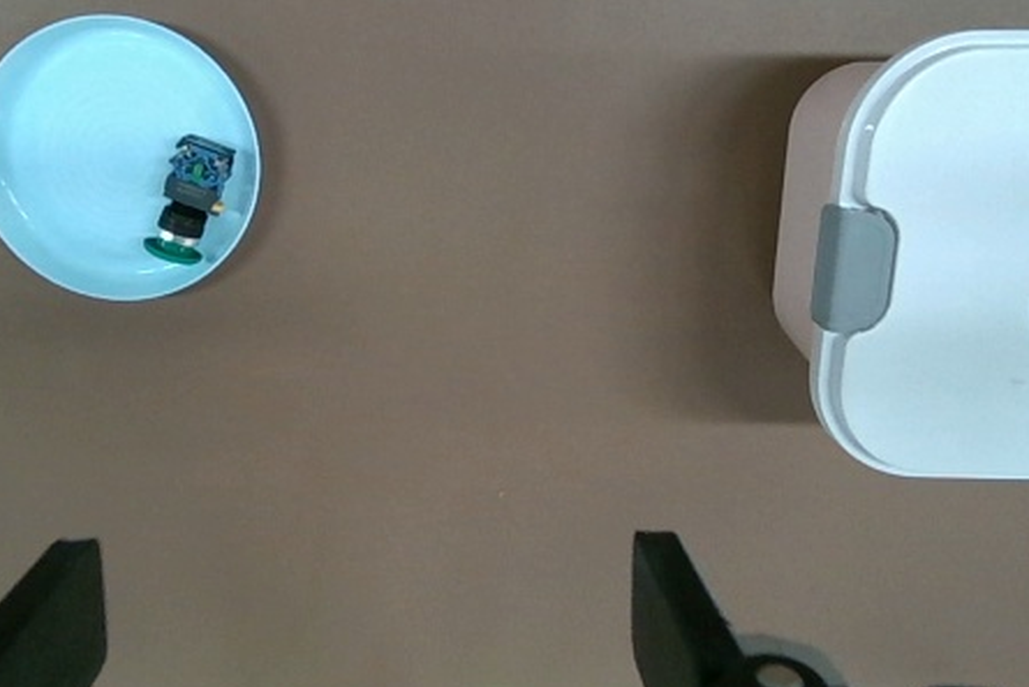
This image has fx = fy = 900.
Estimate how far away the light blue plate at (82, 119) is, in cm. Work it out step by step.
Actual span ≈ 18.3 cm
Edge pixels: (115, 17), (115, 299)
Span in pixels = 299 − 17 = 282 px
Depth = focal length × actual span / span in pixels = 900 × 18.3 / 282 = 58.4 cm
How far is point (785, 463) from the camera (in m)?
0.640
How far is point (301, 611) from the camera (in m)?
0.664
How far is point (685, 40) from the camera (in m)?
0.572
